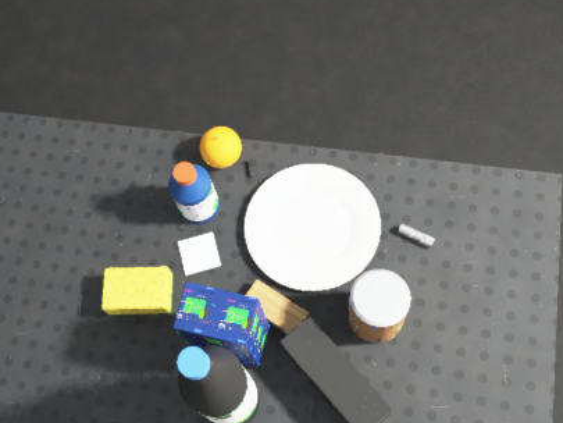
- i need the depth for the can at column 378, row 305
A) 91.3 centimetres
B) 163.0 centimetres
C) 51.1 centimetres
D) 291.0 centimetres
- A
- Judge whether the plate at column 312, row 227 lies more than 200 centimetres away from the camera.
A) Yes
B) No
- B
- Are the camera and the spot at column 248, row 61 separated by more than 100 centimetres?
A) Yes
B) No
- A
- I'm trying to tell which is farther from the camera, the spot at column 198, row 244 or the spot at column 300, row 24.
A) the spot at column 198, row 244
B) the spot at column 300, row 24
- B
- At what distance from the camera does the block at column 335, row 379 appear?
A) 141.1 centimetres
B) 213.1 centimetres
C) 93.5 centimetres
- C
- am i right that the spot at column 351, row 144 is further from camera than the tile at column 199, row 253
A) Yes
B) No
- A
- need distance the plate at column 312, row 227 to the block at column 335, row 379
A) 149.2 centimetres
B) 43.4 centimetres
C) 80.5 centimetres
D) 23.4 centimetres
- D
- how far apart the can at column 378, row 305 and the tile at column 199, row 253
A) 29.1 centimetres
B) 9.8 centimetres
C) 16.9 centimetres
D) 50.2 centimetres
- A
